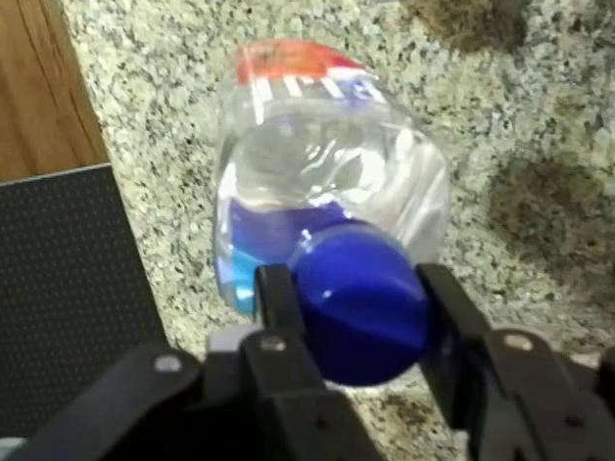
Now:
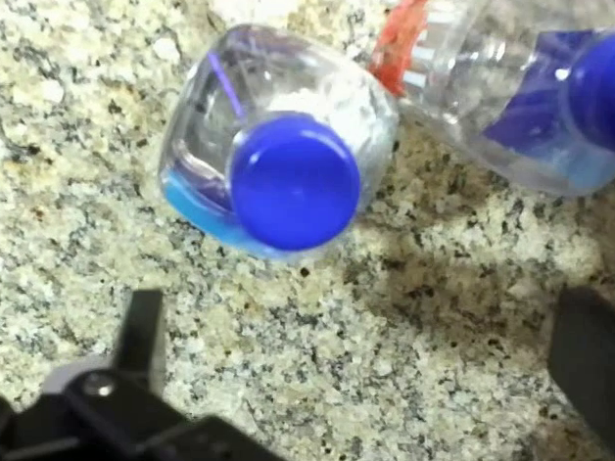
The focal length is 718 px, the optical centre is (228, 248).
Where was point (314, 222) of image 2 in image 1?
moved
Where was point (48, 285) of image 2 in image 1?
[130, 2]
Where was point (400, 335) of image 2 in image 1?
hidden
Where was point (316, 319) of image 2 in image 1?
hidden
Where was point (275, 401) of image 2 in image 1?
hidden
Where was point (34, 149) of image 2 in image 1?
out of view
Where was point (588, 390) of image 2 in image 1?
on the gripper
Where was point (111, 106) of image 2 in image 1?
out of view
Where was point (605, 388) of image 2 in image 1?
on the gripper
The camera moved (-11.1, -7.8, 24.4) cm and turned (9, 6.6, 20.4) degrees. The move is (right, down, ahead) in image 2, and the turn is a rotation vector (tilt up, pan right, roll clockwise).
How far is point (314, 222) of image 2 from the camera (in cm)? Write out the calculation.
In image 1: it moved, so can't triangulate
Estimated depth ≈ 15.6 cm
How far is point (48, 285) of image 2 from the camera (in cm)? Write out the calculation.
In image 1: (130, 2)
Lens distortion: small
With the camera's turn undone = (130, 2) rotated by (-9, -6.6, -20.4) degrees = (-9, 178)
Disparity in y = 178 − 285 = -107 px
Pixels from centre = 178 − 248 = -70 px
Depth = (focal length × move down − pixels from centre × move ahead) ÷ disparity = (718 × (-7.8) − (-70) × 24.4) ÷ (-107) = (-5600.4 − (-1708)) ÷ (-107) = -3892.4 ÷ (-107) = 36.4 cm
